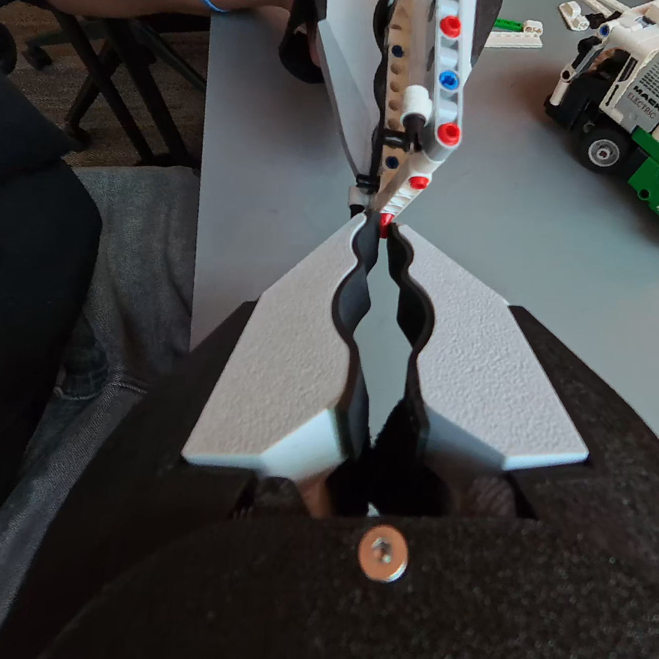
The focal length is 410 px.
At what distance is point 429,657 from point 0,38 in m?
0.49

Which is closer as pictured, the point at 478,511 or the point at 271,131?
the point at 478,511

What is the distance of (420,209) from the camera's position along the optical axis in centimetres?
22.3

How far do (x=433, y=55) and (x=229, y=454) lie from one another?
103 millimetres

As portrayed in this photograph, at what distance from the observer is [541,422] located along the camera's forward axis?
67mm

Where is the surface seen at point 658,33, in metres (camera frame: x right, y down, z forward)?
(0.167, -0.150, 0.166)

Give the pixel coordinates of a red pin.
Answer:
[384, 221]

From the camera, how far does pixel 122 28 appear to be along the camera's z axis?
538 mm

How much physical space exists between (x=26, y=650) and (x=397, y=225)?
0.11 meters

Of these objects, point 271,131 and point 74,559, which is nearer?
point 74,559

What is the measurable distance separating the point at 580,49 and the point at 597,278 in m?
0.12

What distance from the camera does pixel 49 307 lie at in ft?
1.00

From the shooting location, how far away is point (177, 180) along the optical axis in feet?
1.28

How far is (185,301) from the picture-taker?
1.173ft

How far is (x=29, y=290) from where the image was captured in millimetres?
292

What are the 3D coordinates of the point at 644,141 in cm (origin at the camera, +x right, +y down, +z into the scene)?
(17.0, -10.1, 18.6)

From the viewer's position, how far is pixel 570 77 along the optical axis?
8.04 inches
